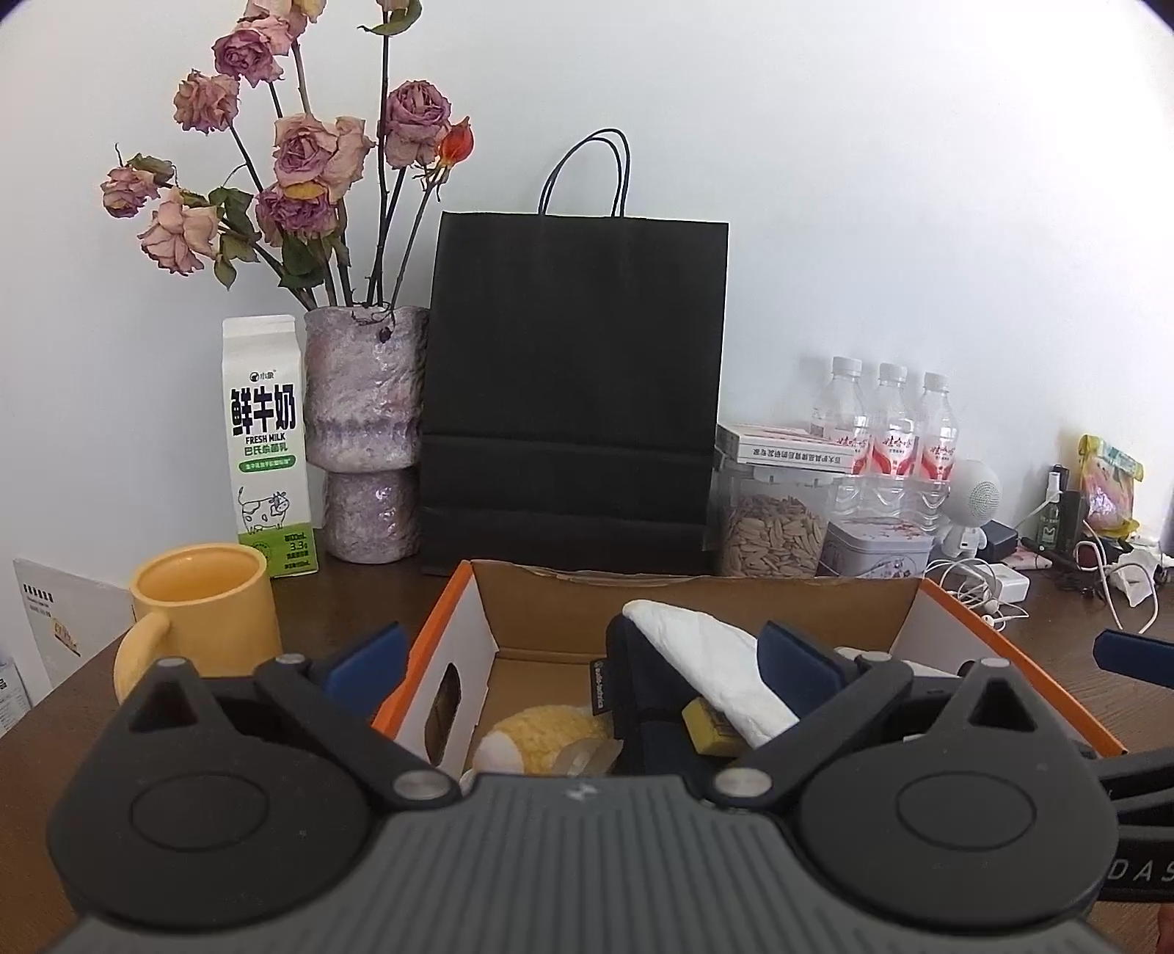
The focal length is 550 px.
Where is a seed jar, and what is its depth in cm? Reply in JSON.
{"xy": [771, 521], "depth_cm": 47.5}
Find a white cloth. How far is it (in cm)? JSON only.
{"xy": [704, 660], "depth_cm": 20.3}
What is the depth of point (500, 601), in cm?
35.0
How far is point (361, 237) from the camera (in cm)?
49.7
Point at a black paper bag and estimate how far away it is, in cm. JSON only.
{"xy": [573, 404], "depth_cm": 46.1}
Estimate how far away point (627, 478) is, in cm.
47.2
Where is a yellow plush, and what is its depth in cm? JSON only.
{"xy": [543, 738], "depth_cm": 19.3}
